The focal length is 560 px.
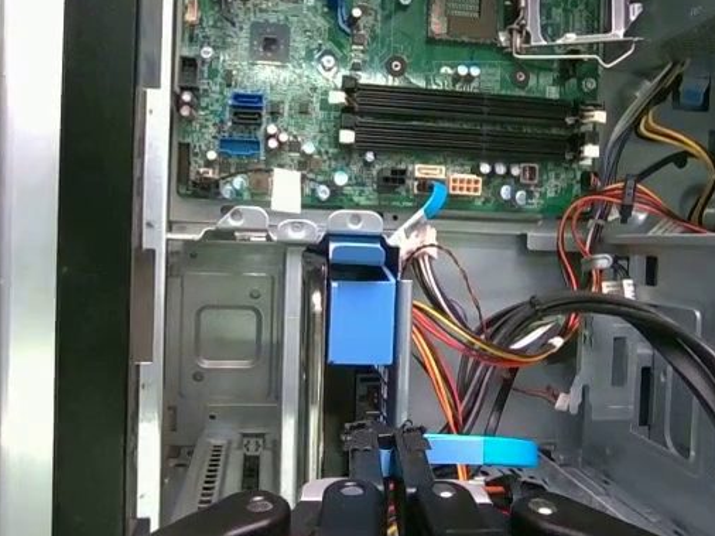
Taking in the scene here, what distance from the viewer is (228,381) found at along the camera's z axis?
322 mm

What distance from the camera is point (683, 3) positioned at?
0.912ft

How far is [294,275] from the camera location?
0.573 ft

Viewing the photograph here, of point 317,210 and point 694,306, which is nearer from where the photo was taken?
point 694,306

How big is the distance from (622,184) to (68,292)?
0.917 feet

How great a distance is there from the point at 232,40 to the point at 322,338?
197mm

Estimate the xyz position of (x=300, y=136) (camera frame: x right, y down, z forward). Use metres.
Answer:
(-0.032, -0.073, 0.306)

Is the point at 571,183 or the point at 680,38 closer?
the point at 680,38

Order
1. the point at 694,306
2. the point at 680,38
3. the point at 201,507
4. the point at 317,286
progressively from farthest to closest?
the point at 680,38 → the point at 694,306 → the point at 201,507 → the point at 317,286

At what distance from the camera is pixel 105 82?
143 millimetres

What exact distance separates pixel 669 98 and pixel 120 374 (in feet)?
1.17

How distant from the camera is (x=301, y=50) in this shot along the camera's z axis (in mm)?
304

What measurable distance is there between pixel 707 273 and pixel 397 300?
6.16 inches

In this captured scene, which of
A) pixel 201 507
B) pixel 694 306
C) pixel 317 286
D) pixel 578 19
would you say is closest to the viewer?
pixel 317 286

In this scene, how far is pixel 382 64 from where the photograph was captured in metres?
0.31

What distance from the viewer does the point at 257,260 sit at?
1.051ft

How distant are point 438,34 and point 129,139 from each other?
8.74 inches

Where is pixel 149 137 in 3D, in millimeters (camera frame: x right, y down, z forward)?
(-58, -36, 152)

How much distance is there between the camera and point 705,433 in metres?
0.25

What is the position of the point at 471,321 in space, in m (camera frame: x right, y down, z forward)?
(0.068, 0.032, 0.339)

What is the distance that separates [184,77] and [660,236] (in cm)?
25.4

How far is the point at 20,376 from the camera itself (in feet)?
1.01

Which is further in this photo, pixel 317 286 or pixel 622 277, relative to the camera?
pixel 622 277
